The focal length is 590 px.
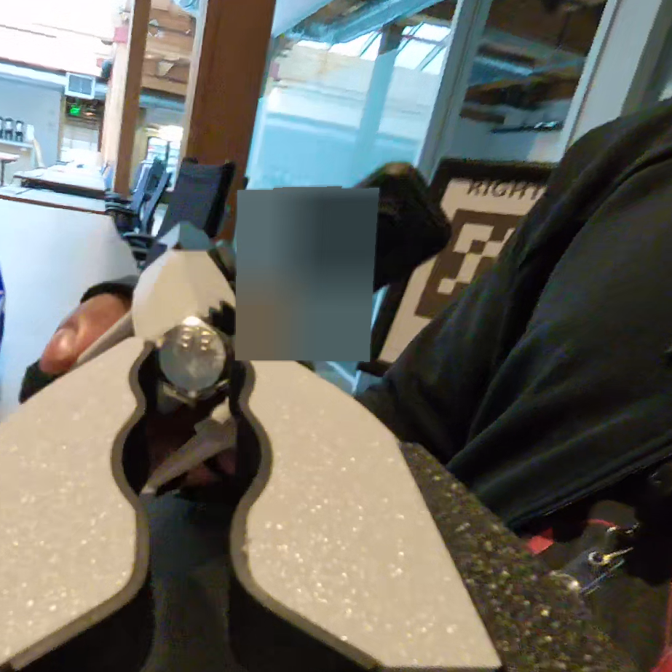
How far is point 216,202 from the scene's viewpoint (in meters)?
0.946

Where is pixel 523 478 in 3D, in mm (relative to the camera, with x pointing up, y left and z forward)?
(-71, -83, 305)

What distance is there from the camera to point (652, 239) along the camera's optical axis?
335 millimetres

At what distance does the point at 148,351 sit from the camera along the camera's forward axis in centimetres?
11.6

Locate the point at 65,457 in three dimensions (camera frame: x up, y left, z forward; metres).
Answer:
(-0.019, 0.043, 0.083)

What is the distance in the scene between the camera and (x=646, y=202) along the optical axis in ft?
1.171

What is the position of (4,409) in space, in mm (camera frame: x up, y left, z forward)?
(-54, 243, 381)

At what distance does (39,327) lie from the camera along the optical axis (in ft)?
1.962

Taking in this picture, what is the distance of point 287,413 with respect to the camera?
103 millimetres

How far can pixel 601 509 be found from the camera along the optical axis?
0.895 feet

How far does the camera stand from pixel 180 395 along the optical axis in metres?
0.124

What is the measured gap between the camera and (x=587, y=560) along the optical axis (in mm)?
256
